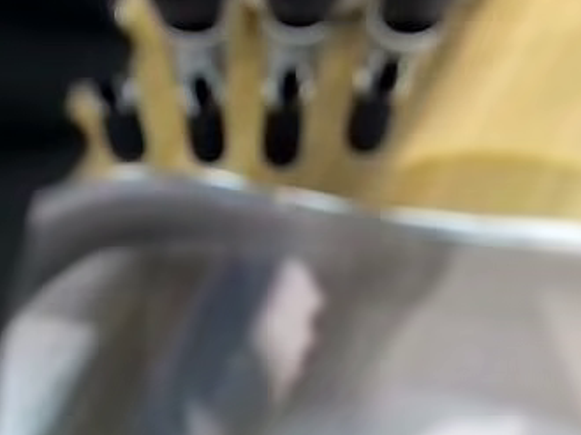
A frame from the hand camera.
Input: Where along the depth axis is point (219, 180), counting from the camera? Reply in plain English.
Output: 13.6 cm, roughly.
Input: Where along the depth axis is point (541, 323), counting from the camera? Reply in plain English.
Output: 9.7 cm, roughly.
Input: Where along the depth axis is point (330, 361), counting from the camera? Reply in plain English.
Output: 12.1 cm, roughly.
